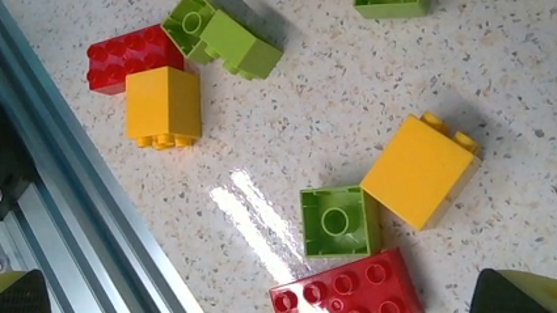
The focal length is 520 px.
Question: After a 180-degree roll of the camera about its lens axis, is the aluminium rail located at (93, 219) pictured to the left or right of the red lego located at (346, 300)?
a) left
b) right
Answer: b

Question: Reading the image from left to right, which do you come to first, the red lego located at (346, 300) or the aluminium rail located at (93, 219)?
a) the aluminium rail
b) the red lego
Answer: a

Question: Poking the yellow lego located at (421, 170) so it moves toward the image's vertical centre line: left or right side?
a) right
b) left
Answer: a

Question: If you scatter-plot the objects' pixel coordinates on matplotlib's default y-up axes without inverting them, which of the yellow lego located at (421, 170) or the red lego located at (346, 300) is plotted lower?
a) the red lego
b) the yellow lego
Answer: b

